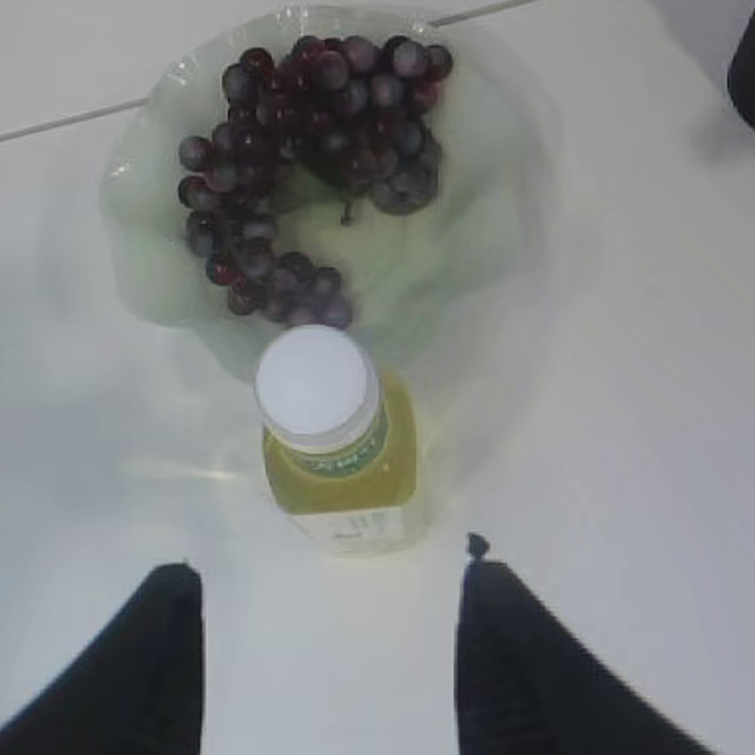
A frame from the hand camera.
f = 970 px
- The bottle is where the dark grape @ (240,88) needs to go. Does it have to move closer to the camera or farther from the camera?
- Closer.
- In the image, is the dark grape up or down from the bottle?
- Up.
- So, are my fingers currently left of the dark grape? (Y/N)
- N.
